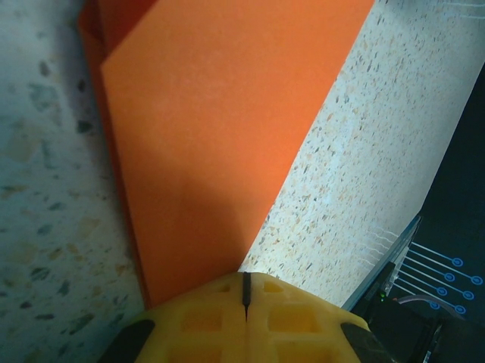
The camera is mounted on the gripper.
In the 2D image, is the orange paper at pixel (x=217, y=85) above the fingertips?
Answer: Yes.
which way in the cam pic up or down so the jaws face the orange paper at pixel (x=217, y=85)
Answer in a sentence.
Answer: To point right at the orange paper, the image-frame shift for the gripper is up.
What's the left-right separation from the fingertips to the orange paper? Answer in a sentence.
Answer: Measured left/right from the fingertips, the orange paper sits 0.006 metres to the left.
